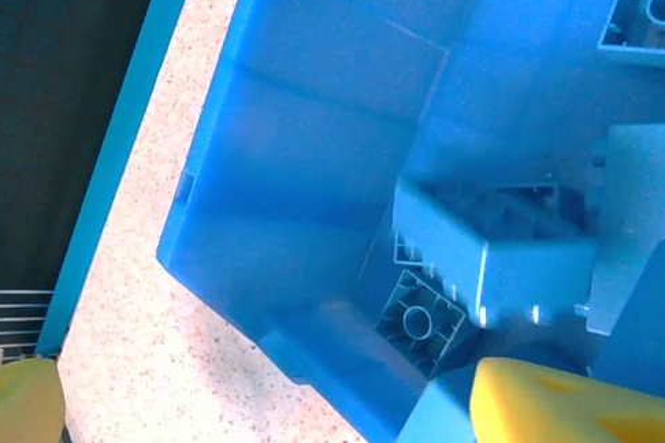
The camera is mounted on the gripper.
Q: how far is the light blue brick at pixel (489, 249) away from the gripper tips
A: 77 mm
